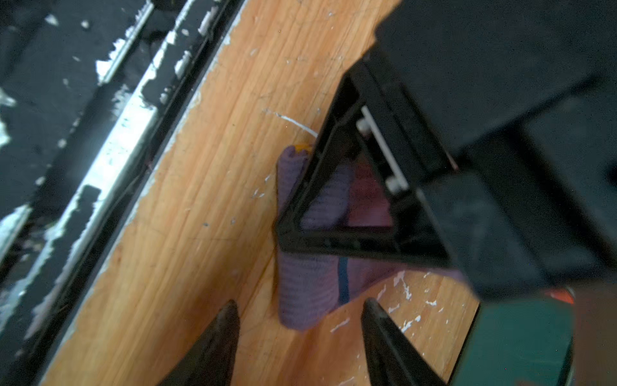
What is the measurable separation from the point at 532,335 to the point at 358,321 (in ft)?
0.76

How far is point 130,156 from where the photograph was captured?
8.8 centimetres

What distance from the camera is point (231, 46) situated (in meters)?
0.10

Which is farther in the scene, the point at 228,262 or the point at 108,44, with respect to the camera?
the point at 228,262

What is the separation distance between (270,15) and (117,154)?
0.09 metres

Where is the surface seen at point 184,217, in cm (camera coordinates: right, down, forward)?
(-5.3, 1.3, 9.7)

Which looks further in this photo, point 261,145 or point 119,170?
point 261,145

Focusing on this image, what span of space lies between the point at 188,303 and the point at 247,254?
0.110 feet

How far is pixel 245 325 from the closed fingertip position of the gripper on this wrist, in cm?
4.5

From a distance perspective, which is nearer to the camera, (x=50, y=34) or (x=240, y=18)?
(x=50, y=34)

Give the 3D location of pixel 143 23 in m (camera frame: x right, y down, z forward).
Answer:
(-0.062, -0.060, 0.085)

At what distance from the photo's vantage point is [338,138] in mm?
84

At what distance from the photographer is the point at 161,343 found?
9.9 centimetres

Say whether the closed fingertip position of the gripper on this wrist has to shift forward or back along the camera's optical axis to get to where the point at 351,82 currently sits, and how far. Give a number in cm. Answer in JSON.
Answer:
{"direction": "back", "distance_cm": 2.4}

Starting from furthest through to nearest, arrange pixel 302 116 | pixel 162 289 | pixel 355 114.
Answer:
pixel 302 116 > pixel 162 289 > pixel 355 114

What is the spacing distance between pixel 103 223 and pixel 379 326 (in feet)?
0.37

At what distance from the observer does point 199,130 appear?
96mm

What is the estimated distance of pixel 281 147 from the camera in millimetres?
116

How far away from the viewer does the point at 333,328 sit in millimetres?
155

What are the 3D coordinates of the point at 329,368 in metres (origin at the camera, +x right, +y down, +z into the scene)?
(0.021, 0.126, 0.159)

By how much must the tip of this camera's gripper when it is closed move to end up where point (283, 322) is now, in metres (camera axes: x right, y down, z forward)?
(-0.009, 0.019, 0.023)

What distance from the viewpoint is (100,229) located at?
86 millimetres

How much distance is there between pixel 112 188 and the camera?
87 mm

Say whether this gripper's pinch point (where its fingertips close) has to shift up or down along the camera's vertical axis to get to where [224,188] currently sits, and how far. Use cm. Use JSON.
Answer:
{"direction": "up", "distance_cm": 5.0}

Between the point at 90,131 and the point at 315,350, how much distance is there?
169mm

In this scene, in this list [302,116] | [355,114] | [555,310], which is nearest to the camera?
[355,114]

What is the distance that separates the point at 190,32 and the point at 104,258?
0.309ft
